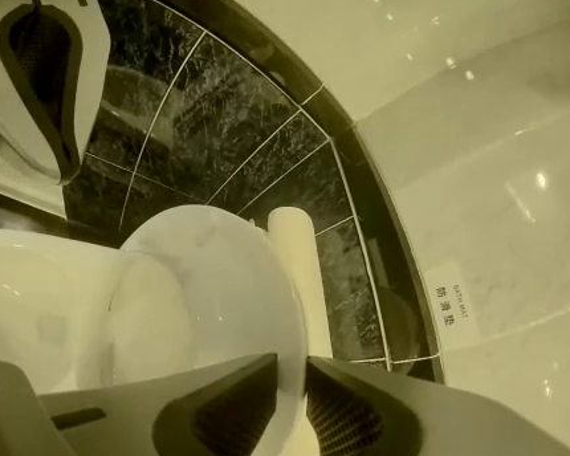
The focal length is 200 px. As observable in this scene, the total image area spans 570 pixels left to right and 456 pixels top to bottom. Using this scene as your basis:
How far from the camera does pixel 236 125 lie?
41.9 centimetres

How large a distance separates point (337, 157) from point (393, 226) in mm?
215

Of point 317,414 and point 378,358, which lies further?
point 378,358

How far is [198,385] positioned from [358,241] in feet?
0.974

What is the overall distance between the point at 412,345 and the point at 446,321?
5.0 cm

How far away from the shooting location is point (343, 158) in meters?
0.405

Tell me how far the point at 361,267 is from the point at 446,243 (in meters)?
0.125

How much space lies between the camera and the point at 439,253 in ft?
0.705

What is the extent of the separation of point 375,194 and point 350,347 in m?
0.248

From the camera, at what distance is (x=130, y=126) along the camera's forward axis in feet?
1.228

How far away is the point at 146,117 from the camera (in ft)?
1.204

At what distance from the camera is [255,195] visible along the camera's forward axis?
0.612 meters

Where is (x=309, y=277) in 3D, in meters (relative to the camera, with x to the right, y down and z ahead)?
(0.037, 0.074, 0.289)

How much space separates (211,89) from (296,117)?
180 millimetres

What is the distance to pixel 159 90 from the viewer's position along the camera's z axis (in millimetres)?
328

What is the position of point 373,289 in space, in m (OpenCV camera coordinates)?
(0.127, 0.086, 0.261)

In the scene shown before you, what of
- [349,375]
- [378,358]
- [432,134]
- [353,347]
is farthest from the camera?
[432,134]

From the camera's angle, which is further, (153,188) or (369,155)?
(153,188)

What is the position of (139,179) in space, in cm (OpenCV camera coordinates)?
(-41.1, -14.8, 50.4)

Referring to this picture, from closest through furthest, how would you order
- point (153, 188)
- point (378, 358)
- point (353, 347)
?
point (378, 358)
point (353, 347)
point (153, 188)

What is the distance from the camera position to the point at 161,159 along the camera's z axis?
46.5cm

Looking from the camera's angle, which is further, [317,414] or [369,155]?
[369,155]

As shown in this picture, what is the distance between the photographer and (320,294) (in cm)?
28.7
